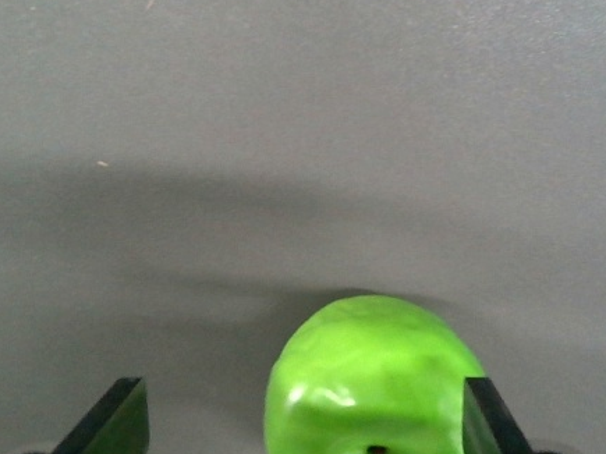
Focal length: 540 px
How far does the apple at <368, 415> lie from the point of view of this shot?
Estimated at 160 mm.

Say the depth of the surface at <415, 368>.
The surface at <415, 368> sits about 164 mm away.

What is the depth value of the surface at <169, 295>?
Looks like 223 mm.

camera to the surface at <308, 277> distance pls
About 218 mm.

